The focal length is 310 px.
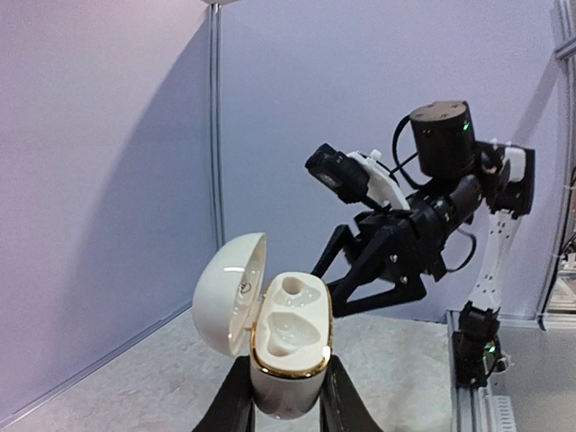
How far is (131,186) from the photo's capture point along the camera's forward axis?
667 millimetres

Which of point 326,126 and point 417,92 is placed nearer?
point 417,92

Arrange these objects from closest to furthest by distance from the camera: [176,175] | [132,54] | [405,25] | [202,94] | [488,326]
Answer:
[488,326] → [132,54] → [405,25] → [176,175] → [202,94]

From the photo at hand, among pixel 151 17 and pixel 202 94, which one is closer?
pixel 151 17

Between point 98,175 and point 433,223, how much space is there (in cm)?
63.4

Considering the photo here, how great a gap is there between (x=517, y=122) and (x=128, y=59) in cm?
95.9

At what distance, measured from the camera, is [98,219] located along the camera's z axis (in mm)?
585

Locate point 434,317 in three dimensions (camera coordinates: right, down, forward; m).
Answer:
(0.434, 0.306, 0.786)

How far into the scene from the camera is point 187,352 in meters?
0.63

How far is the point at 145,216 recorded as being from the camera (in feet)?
2.35

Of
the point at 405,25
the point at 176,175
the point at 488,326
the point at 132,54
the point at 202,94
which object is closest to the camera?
the point at 488,326

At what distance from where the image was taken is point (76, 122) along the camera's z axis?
0.51 meters

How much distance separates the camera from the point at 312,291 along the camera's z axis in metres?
0.09

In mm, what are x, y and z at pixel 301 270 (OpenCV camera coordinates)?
(48, 178, 924)

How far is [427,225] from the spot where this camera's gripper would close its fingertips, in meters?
0.17

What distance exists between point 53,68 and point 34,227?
308mm

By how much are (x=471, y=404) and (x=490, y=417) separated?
4.9 centimetres

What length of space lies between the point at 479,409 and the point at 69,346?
834mm

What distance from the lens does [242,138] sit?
2.995 ft

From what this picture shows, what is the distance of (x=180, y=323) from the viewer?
746 mm

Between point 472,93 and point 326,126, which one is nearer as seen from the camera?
point 472,93

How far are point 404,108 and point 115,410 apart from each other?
0.93 m

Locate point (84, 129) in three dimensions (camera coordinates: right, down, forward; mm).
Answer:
(-419, -173, 527)

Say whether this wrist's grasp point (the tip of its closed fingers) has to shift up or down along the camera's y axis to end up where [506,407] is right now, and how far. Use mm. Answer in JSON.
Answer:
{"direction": "down", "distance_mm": 316}

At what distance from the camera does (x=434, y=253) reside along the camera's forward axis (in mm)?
219

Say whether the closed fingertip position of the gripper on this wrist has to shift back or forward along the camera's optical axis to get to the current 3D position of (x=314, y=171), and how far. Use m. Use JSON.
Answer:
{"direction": "forward", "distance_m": 0.148}

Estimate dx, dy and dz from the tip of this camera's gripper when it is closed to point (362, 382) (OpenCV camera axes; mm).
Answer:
(153, 286, 441)
